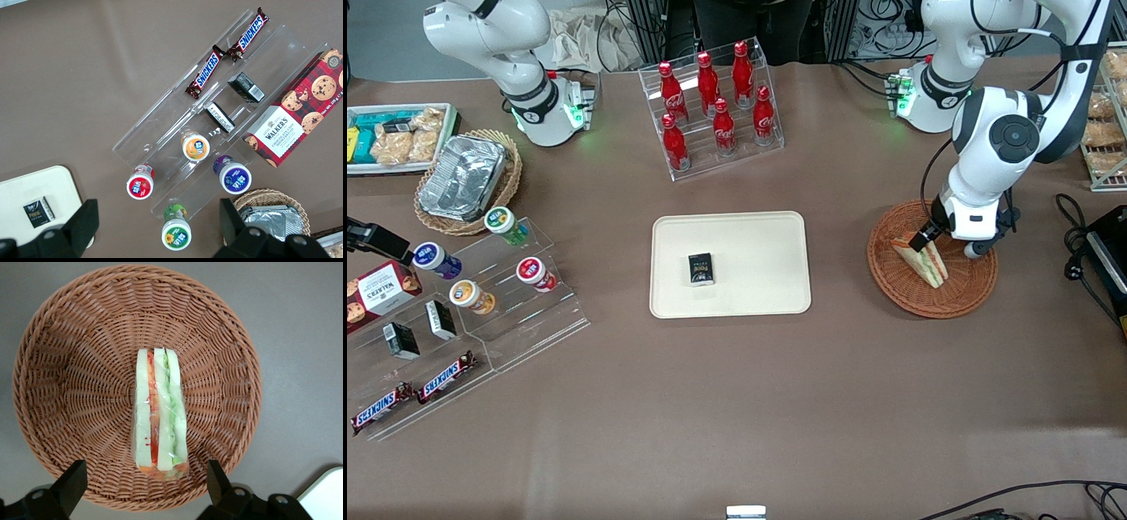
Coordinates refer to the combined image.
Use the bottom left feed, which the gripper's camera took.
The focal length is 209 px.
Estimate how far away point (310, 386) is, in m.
0.293
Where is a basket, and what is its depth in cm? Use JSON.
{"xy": [59, 369], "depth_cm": 27.5}
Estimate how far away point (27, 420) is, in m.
0.246
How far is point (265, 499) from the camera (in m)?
0.325
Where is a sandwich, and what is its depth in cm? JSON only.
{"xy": [160, 418], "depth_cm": 20.1}
